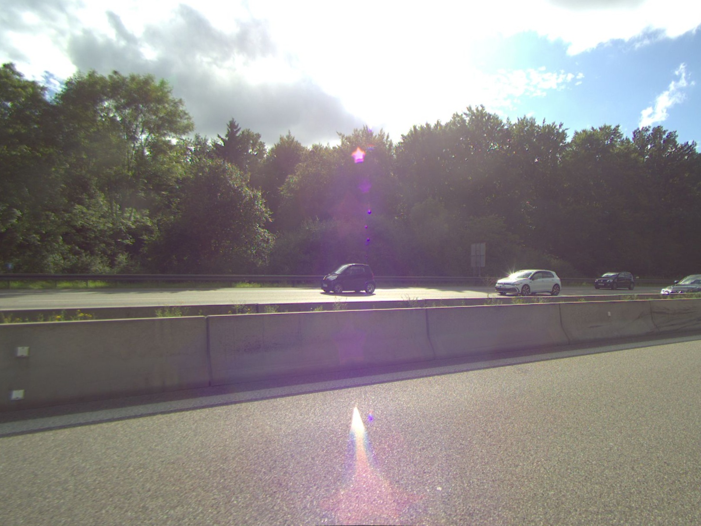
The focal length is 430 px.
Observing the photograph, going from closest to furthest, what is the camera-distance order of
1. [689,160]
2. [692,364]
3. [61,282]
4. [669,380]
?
[669,380] < [692,364] < [61,282] < [689,160]

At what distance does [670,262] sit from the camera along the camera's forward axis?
2514 inches

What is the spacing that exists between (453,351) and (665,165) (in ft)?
263

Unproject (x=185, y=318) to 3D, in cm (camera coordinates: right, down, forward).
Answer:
(-203, 65, 538)

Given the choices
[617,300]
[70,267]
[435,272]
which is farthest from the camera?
[435,272]

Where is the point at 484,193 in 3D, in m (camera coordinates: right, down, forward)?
(19.71, -9.85, 62.66)

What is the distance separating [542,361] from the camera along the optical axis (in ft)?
21.9

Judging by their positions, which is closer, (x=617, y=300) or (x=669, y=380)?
(x=669, y=380)

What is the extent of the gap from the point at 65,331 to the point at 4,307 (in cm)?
156

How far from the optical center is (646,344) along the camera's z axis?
841cm

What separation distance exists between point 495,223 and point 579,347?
3733 cm

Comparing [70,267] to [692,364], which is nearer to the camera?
[692,364]

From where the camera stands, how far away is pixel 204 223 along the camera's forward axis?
30.5 m

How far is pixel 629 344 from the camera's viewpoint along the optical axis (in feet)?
27.2

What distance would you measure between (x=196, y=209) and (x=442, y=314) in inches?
1081

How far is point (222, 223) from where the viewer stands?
3105cm

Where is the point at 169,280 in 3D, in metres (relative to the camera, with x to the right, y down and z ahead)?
(-10.56, 0.98, 25.66)

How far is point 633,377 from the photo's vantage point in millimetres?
5844

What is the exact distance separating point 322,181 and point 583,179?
1429 inches

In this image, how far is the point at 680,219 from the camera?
70280mm

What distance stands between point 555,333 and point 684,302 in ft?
18.5

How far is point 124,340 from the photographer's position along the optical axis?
5098mm

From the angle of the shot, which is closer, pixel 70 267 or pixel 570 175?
pixel 70 267
